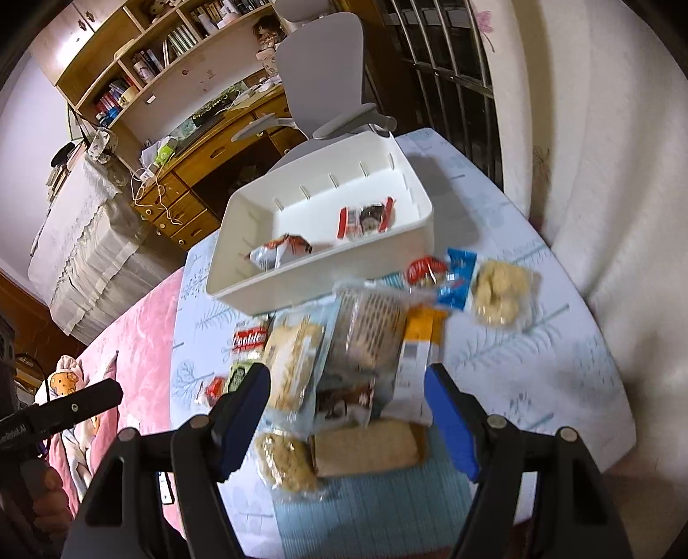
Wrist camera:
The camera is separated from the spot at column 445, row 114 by sixty-nine centimetres.
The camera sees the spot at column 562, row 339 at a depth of twenty-two centimetres.
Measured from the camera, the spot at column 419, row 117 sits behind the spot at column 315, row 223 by forty-four centimetres.
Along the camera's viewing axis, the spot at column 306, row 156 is forty-three centimetres out.
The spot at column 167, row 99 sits one hundred twelve centimetres from the camera.
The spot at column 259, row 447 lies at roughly twenty-six centimetres from the camera.
